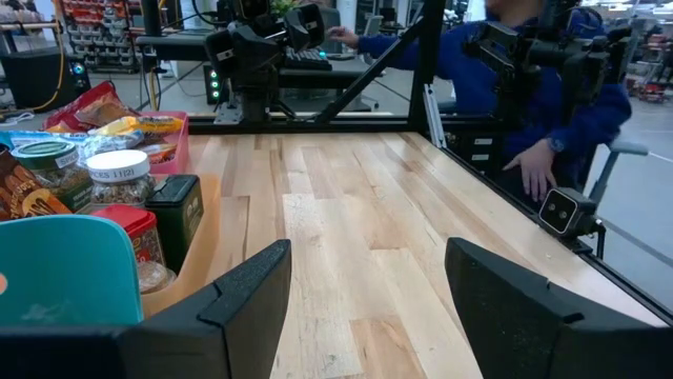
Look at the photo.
Want to know: the red-capped jar at pixel (x=134, y=219) or the white-lidded jar at pixel (x=118, y=167), nearer the gripper tips?
the red-capped jar
